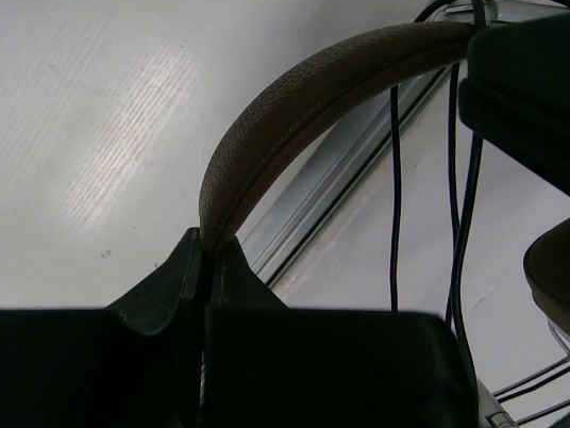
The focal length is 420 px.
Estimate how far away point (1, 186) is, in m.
0.31
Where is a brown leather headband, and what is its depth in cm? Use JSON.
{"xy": [315, 95], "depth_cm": 10.7}
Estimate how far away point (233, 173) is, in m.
0.11
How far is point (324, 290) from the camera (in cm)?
33.8
